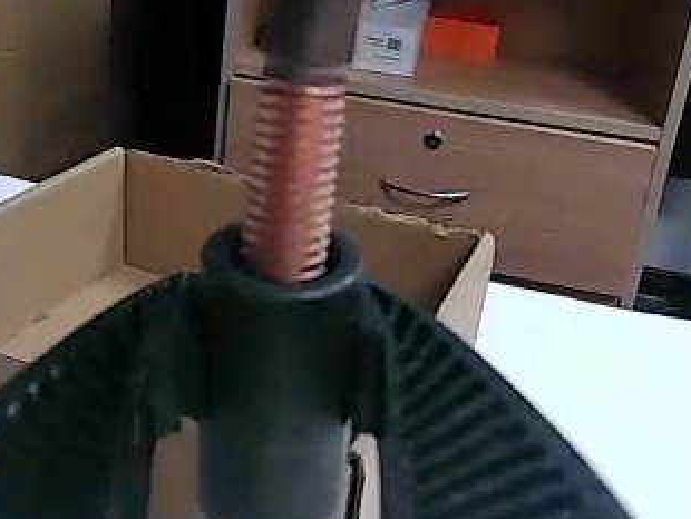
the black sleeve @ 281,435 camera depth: 13 centimeters
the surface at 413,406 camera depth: 11 centimeters
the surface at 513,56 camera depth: 134 centimeters
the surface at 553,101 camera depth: 115 centimeters
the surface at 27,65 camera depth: 138 centimeters
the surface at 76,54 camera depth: 152 centimeters
